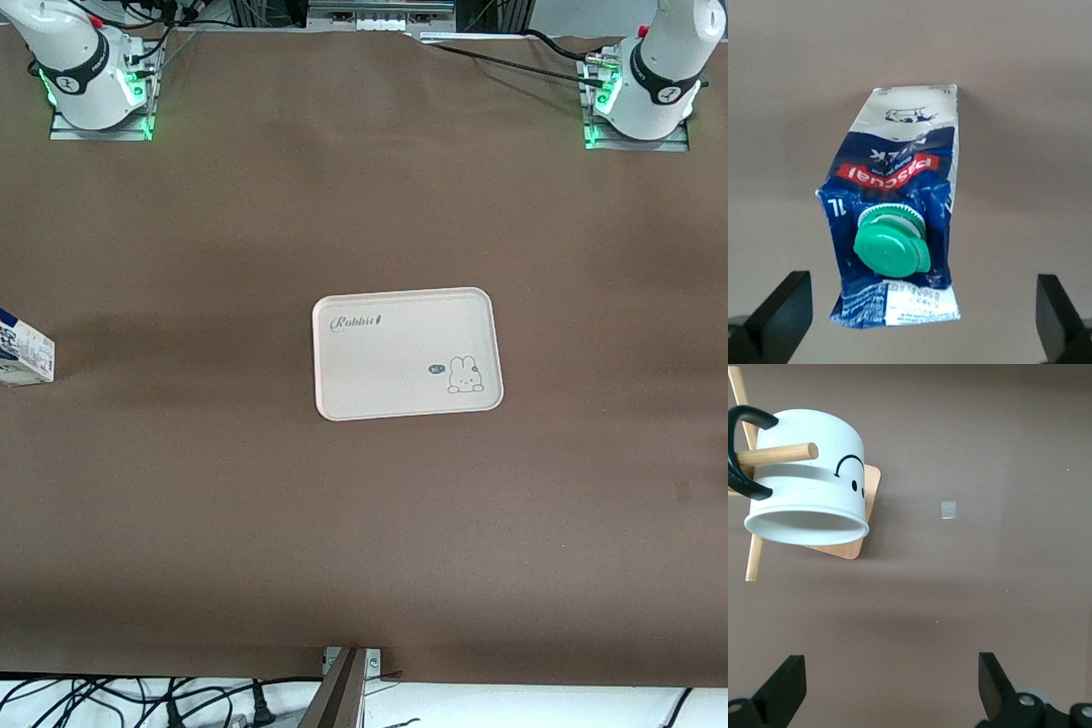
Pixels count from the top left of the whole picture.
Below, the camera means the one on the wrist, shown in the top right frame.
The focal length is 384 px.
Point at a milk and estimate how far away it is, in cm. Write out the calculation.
Location: (896, 221)
Edge pixels: (823, 207), (953, 206)
Apparent span = √((953 - 823)² + (207 - 206)²) = 130 px
True span ≈ 5.8 cm
Distance = focal length · true span / apparent span = 384 · 5.8 / 130 = 17.1 cm
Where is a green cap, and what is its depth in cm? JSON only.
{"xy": [892, 242], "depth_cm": 16.2}
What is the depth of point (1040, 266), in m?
0.417
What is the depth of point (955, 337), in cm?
45.8
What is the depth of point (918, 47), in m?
0.325
